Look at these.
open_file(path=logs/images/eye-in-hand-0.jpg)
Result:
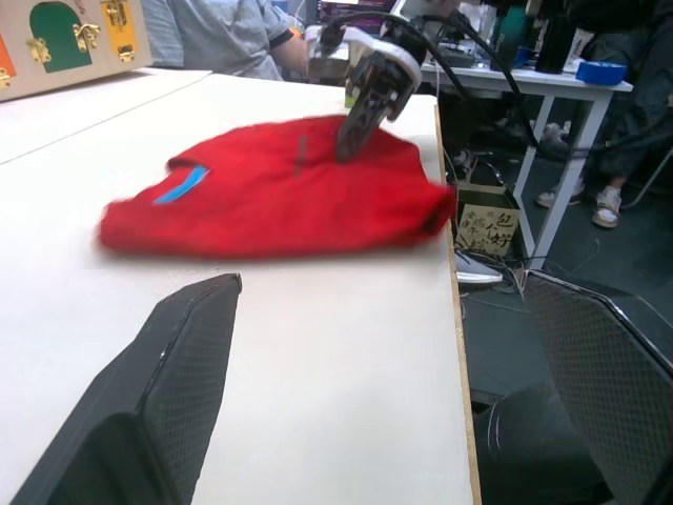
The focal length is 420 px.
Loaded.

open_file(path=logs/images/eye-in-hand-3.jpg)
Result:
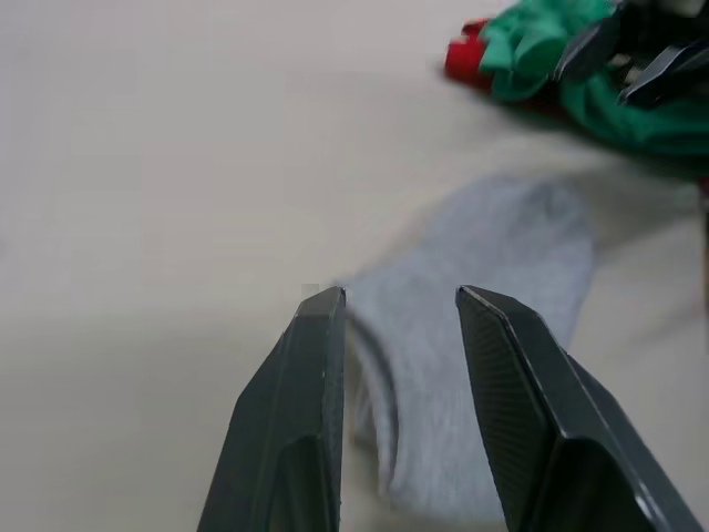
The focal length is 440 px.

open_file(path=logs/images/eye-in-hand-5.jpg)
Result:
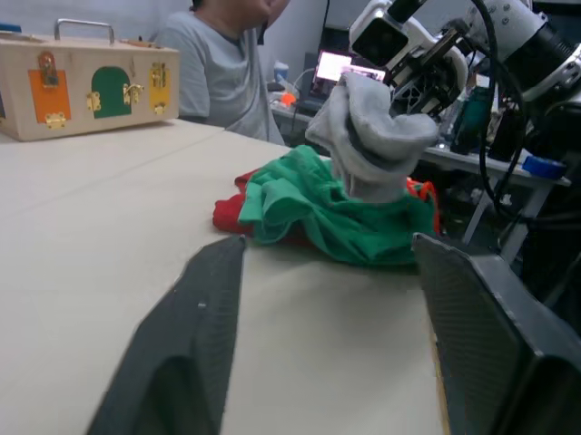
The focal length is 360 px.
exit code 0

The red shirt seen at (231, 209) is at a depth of 14.7 inches.
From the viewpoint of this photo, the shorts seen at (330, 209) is 14.0 inches away.
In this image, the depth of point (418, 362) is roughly 10.1 inches.
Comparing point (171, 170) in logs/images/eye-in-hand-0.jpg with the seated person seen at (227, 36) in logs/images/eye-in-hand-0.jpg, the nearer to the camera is point (171, 170) in logs/images/eye-in-hand-0.jpg.
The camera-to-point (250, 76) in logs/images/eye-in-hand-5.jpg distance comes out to 37.4 inches.
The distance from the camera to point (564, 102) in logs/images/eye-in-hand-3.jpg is 12.5 inches.
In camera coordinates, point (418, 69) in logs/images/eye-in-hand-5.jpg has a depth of 11.4 inches.
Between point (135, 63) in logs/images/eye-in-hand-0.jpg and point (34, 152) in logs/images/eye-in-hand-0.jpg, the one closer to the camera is point (34, 152) in logs/images/eye-in-hand-0.jpg.
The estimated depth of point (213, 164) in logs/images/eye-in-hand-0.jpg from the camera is 13.4 inches.
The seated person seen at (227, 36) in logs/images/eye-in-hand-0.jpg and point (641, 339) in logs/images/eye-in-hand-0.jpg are 39.8 inches apart.
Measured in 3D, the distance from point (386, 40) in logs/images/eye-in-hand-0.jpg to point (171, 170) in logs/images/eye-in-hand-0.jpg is 8.3 inches.
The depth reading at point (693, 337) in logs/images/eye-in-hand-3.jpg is 8.0 inches.
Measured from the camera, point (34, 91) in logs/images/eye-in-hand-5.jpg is 18.5 inches away.
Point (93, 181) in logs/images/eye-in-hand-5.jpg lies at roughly 16.9 inches from the camera.
